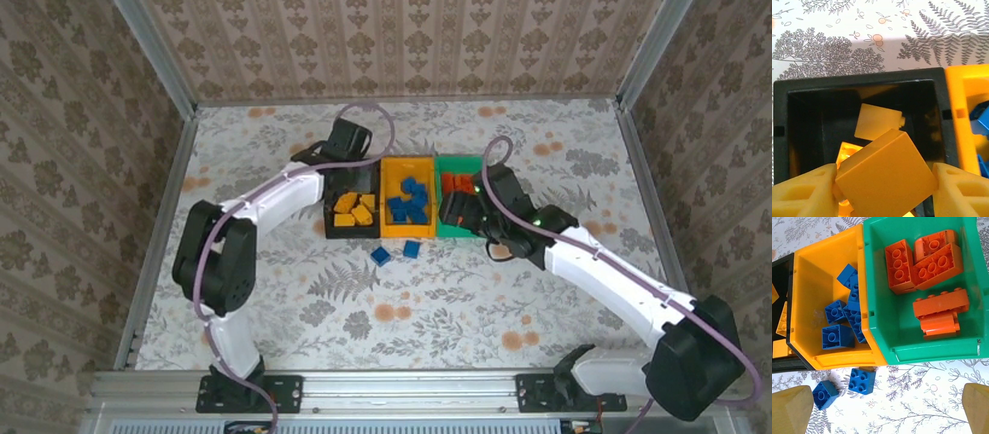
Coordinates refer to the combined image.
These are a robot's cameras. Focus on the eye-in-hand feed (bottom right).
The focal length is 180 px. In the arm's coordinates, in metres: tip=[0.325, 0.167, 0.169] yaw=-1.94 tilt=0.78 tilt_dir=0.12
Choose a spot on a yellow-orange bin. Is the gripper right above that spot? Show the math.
Yellow-orange bin: at (812, 267)
Going straight down, the gripper lands at: (936, 376)
Error right in the picture ≈ -0.168 m
Error up in the picture ≈ 0.169 m
Picture right, in the arm's axes = (cos(yaw), sin(yaw)) = (cos(-1.94), sin(-1.94)) = (-0.361, -0.933)
Picture up, in the arm's axes = (-sin(yaw), cos(yaw)) = (0.933, -0.361)
Move = error right · picture right + error up · picture up = -0.168 · (-0.361, -0.933) + 0.169 · (0.933, -0.361) = (0.218, 0.096) m
Goal = tip + move = (0.325, 0.167) + (0.218, 0.096) = (0.543, 0.263) m
Distance to move = √(0.218² + 0.096²) = 0.238 m
Lined up (within 0.02 m)? 0.238 ≥ 0.02, so no
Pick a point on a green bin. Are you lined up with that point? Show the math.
Green bin: at (884, 307)
Going straight down, the gripper lands at: (936, 376)
Error right in the picture ≈ -0.045 m
Error up in the picture ≈ 0.082 m
Picture right, in the arm's axes = (cos(yaw), sin(yaw)) = (cos(-1.94), sin(-1.94)) = (-0.361, -0.933)
Picture up, in the arm's axes = (-sin(yaw), cos(yaw)) = (0.933, -0.361)
Move = error right · picture right + error up · picture up = -0.045 · (-0.361, -0.933) + 0.082 · (0.933, -0.361) = (0.093, 0.012) m
Goal = tip + move = (0.325, 0.167) + (0.093, 0.012) = (0.418, 0.179) m
Distance to move = √(0.093² + 0.012²) = 0.094 m
Lined up (within 0.02 m)? 0.094 ≥ 0.02, so no
